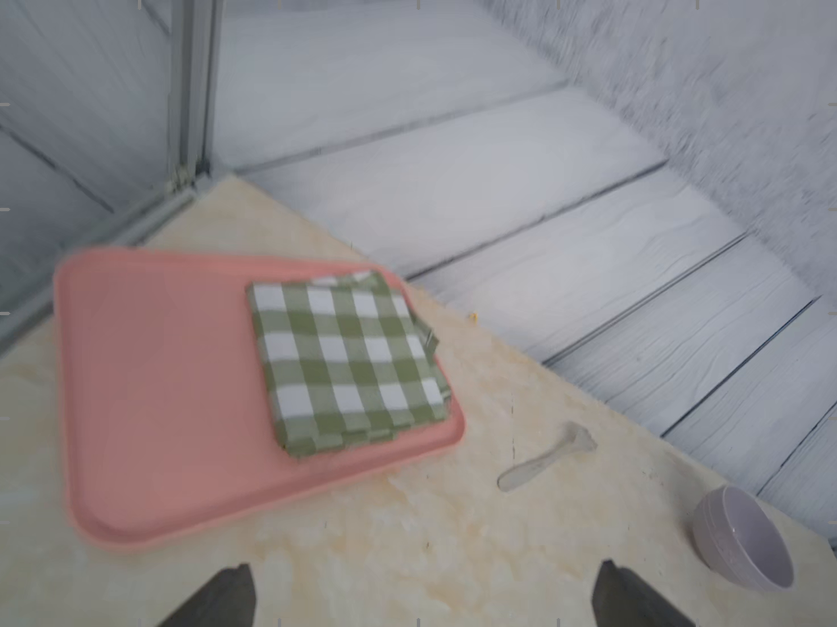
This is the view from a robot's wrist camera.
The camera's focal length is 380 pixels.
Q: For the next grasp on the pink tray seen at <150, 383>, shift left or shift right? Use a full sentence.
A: Relative to the end effector, the pink tray seen at <150, 383> falls on the left.
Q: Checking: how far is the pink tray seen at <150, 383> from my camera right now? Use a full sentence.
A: The z-distance from the camera to the pink tray seen at <150, 383> is 28 centimeters.
